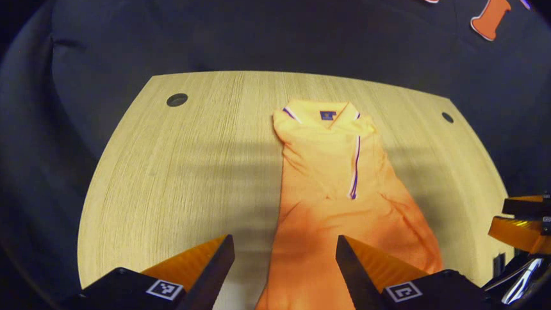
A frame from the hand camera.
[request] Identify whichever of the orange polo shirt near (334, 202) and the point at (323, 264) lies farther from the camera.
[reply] The orange polo shirt near (334, 202).
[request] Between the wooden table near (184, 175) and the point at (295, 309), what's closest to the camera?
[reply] The point at (295, 309).
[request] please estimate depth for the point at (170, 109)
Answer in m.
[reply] 0.450 meters.
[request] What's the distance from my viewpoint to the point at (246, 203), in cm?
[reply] 31.0 centimeters.
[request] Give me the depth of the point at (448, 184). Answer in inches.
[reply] 13.0 inches.
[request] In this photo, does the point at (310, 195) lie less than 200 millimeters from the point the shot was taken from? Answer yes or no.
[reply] No.
